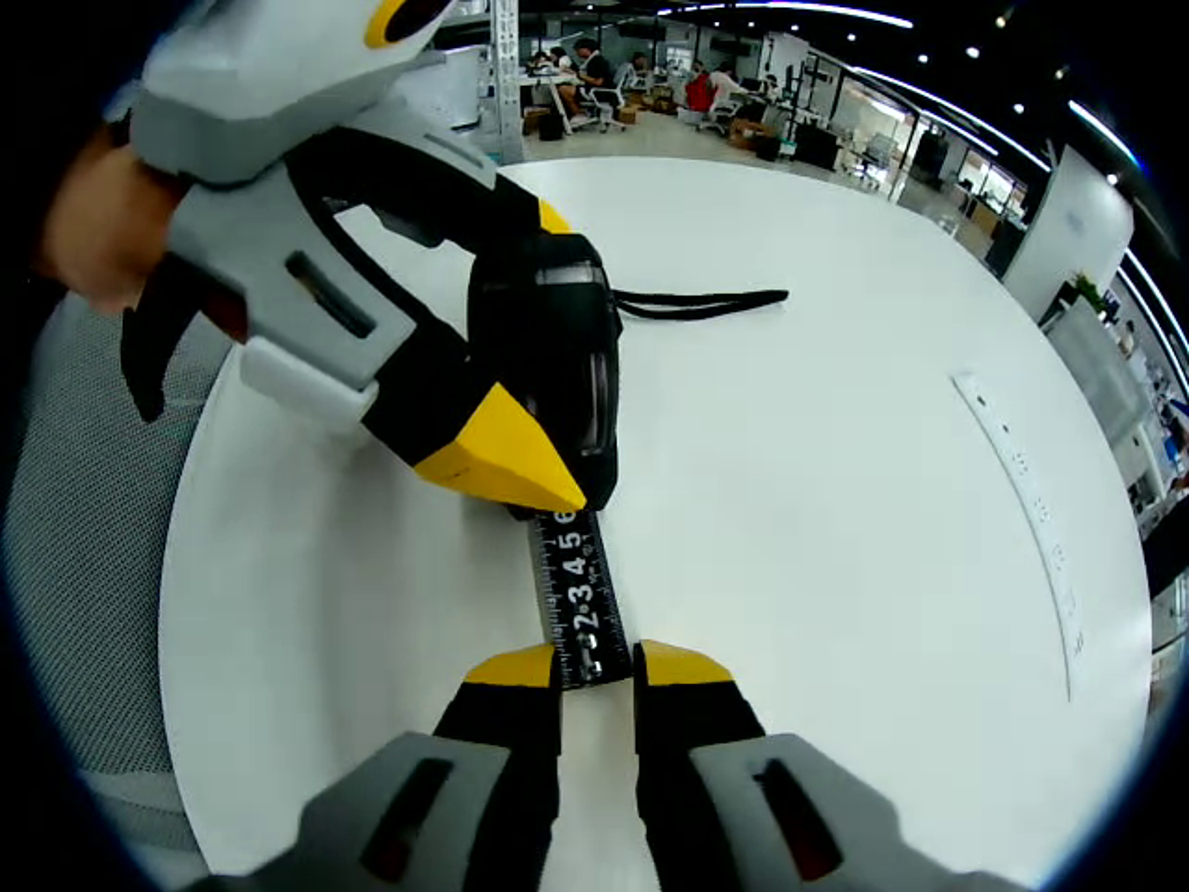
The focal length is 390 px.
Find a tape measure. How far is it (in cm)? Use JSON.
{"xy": [576, 593], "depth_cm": 12.4}
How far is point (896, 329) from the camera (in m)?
0.234
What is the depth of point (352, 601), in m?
0.127
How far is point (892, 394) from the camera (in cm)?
19.5
